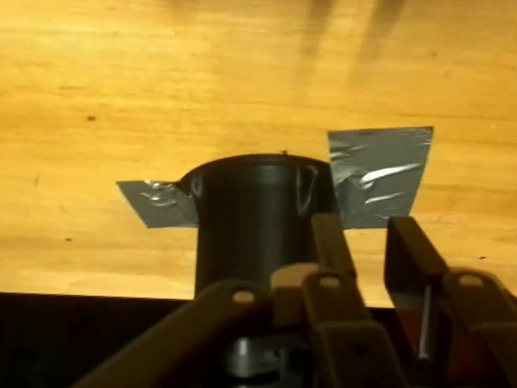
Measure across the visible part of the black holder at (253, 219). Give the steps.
Real size ≈ 7.6 cm
Opposite edges: (198, 232), (336, 205)
Apparent size = √((336 − 198)² + (232 − 205)²) = 141 px
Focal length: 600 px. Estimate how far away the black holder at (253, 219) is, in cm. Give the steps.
Distance = focal length × real size ÷ apparent size = 600 × 7.6 ÷ 141 = 32.3 cm
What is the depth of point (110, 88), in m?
0.254
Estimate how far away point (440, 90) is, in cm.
25.1
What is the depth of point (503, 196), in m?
0.344
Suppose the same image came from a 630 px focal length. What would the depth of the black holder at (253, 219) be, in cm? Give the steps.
Distance = focal length × real size ÷ apparent size = 630 × 7.6 ÷ 141 = 34.0 cm
